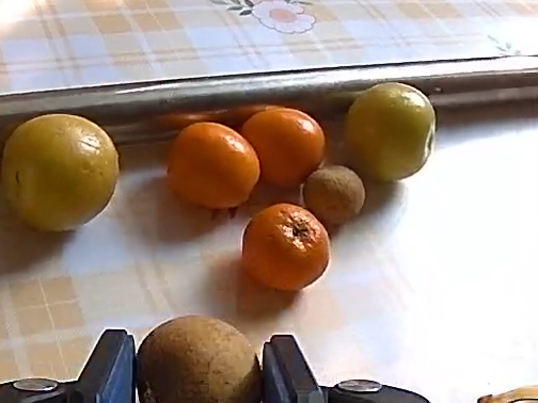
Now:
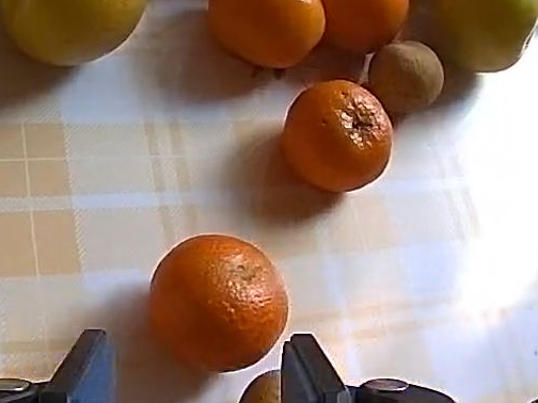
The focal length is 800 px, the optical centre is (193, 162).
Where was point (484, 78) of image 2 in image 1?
[403, 184]
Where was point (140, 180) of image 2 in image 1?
[137, 308]
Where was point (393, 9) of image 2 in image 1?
[312, 144]
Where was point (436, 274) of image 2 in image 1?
[389, 340]
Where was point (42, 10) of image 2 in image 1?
[40, 188]
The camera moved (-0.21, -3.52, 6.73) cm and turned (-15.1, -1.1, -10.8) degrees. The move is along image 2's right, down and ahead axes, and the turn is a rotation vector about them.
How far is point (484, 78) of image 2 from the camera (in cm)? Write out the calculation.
In image 1: (403, 184)
Lens distortion: too large to triangulate
Depth: about 31.3 cm
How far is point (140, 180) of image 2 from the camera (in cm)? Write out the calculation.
In image 1: (137, 308)
Lens distortion: small
Corrected for the turn = (137, 308) rotated by (15.1, 1.1, 10.8) degrees = (147, 85)
Shift in y = 85 - 180 = -95 px
Pixels from centre = 85 - 162 = -77 px
Depth = (focal length * move down - pixels from centre * move ahead) / shift = (800 * (-3.52) - (-77) * 6.73) / (-95) = (-2816 - (-518.21)) / (-95) = -2297.79 / (-95) = 24.2 cm
